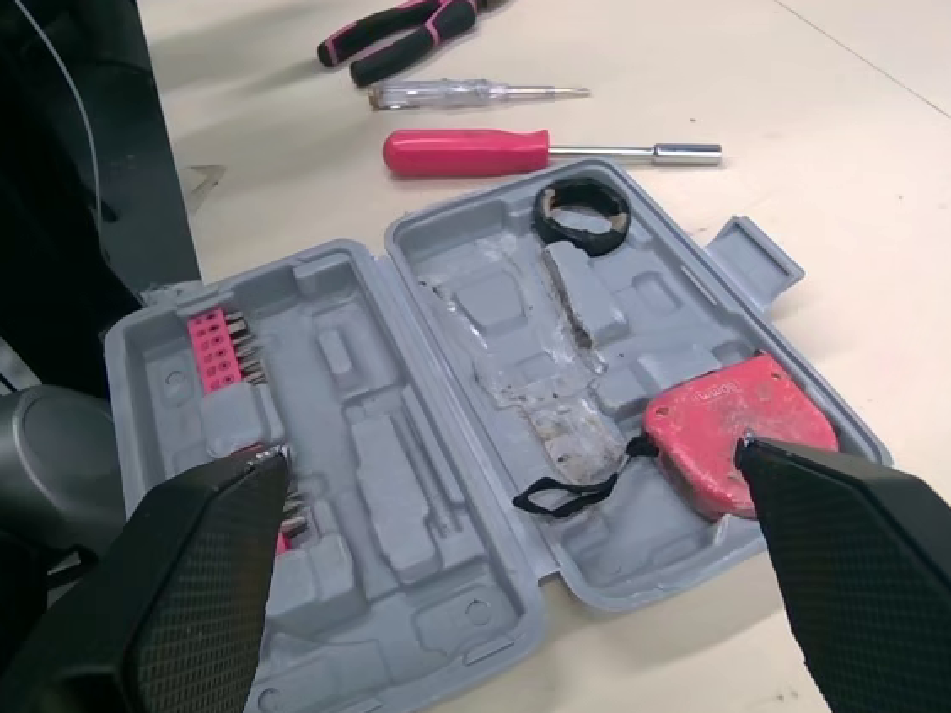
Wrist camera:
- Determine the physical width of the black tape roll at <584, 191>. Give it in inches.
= 1.8
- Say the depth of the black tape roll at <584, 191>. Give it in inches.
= 12.7
